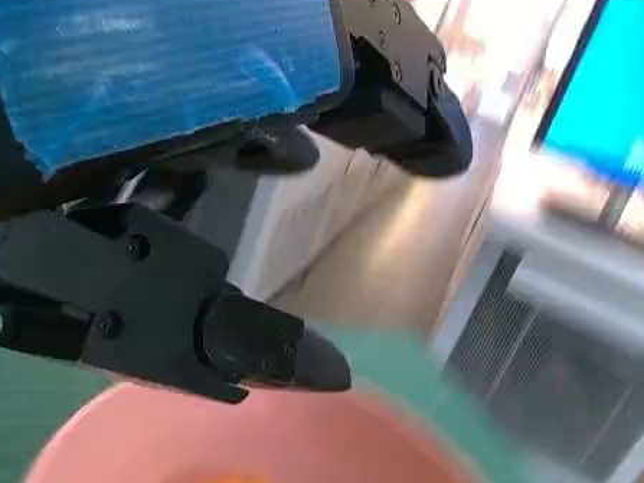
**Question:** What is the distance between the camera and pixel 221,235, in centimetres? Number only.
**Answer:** 147.9

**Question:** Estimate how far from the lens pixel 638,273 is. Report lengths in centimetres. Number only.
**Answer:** 97.6

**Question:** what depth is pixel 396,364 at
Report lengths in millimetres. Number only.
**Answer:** 525

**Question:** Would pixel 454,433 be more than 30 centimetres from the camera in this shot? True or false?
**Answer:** true

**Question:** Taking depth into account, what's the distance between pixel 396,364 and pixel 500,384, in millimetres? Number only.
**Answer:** 775

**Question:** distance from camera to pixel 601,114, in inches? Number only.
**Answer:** 38.8

